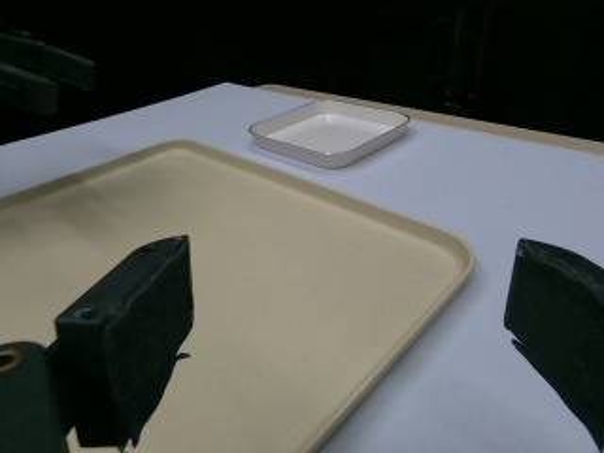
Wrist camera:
Estimate the true distance between the dish at (331, 131) and the tray at (221, 255). -> 26.7 cm.
Need depth of the dish at (331, 131) from the camera. -> 50.9 cm.
Is the distance from the camera to the tray at (221, 255) greater than the distance to the point at (487, 29)? Return a boolean. -> False
Which one is more in the foreground, the point at (603, 61) or the point at (261, 114)? -> The point at (261, 114).
